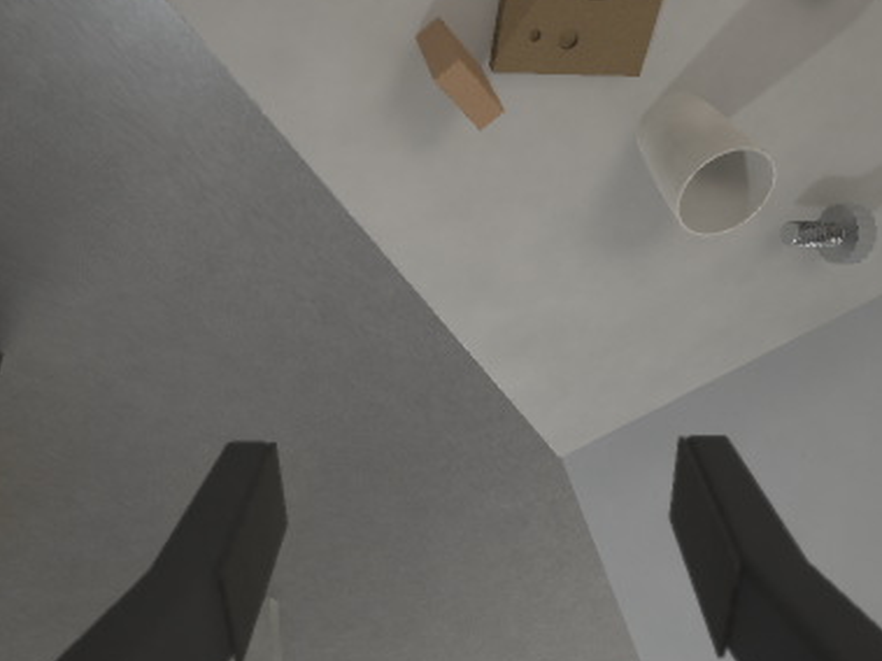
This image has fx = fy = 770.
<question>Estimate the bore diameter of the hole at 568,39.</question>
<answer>1.3cm.</answer>
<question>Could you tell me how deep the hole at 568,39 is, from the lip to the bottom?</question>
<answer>0.4cm.</answer>
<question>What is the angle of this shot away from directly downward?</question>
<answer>46°.</answer>
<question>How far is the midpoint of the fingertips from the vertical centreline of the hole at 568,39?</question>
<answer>17.3cm.</answer>
